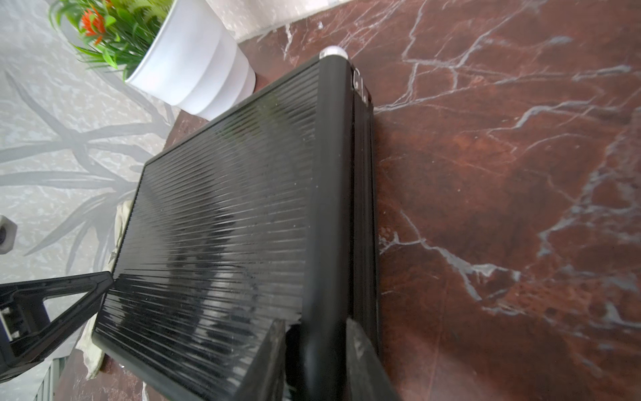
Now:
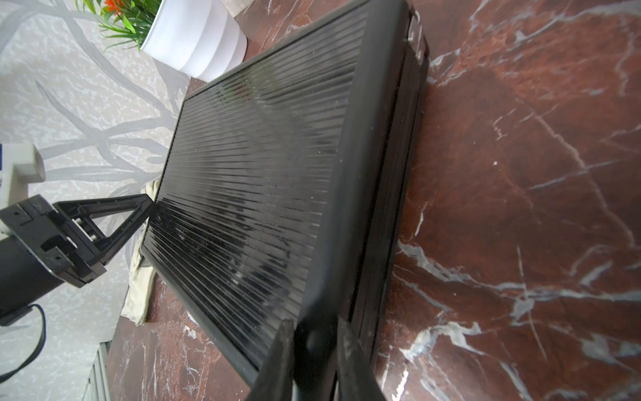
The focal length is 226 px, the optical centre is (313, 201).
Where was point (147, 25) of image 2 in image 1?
[136, 56]
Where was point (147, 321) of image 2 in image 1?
[101, 371]
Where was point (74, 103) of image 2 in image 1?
[50, 100]
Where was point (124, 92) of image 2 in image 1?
[112, 92]
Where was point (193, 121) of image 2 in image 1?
[172, 202]
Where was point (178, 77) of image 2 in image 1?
hidden
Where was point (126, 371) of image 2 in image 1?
out of view
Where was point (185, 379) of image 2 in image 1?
out of view
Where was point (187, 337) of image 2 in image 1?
out of view
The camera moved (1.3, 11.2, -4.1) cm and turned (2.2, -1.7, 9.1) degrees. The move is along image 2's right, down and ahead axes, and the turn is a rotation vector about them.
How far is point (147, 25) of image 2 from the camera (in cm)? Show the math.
In image 1: (136, 56)
Lens distortion: small, but non-square pixels can throw off triangulation
Depth: about 30.2 cm
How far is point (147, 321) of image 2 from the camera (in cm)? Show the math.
In image 1: (101, 371)
Lens distortion: small, but non-square pixels can throw off triangulation
Depth: about 38.2 cm
